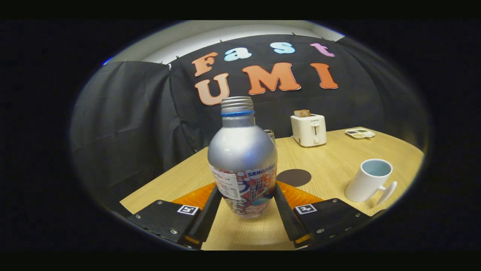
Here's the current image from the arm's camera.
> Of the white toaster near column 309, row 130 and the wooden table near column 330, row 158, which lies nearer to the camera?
wooden table
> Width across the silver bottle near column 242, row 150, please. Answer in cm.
5.7
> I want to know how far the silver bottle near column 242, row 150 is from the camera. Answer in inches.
3.5
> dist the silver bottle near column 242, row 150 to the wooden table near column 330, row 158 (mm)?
420
